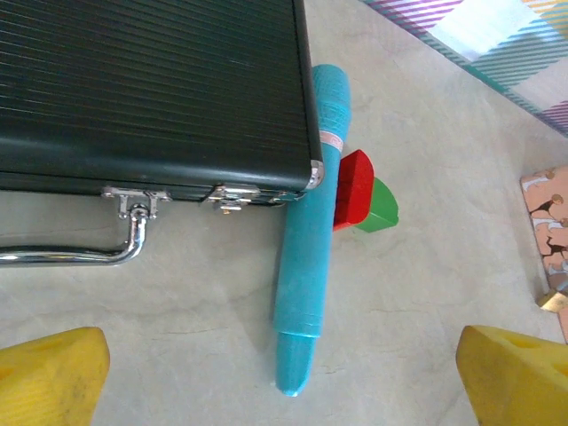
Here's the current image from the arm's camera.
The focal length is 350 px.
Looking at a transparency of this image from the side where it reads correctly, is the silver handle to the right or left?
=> Left
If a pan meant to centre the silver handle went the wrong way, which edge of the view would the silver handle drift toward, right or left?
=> Left
